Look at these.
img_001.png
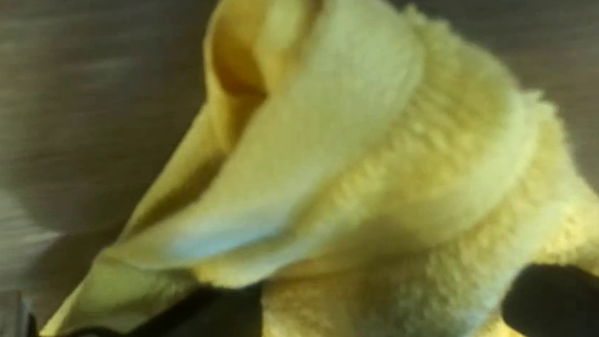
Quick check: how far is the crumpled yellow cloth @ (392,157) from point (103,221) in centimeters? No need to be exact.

approx. 7 cm

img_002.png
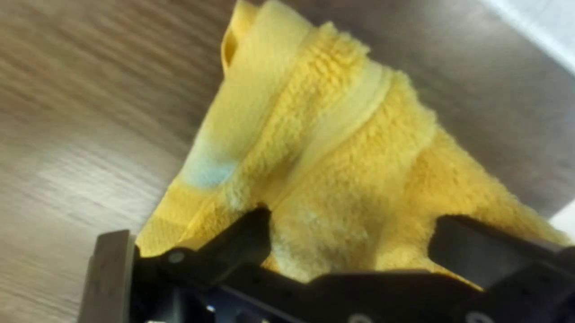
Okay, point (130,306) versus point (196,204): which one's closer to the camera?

point (130,306)

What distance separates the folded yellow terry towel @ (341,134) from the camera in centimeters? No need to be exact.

approx. 11 cm

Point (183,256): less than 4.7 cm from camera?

no

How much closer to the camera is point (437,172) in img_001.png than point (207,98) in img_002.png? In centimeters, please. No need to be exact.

2 cm

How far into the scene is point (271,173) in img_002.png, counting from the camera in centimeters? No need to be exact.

approx. 12 cm

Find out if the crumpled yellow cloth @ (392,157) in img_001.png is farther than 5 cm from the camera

yes

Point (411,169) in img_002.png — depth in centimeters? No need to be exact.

approx. 12 cm

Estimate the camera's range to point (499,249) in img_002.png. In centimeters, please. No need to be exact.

approx. 10 cm

